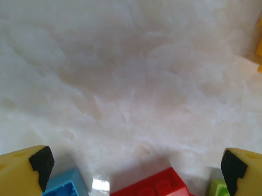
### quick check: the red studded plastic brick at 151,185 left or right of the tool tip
Right.

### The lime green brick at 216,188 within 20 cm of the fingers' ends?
Yes.

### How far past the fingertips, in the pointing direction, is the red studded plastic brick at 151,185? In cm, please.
3.1 cm.

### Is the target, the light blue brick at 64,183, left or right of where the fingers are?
Left.

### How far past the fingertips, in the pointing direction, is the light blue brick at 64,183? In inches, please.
0.6 in.

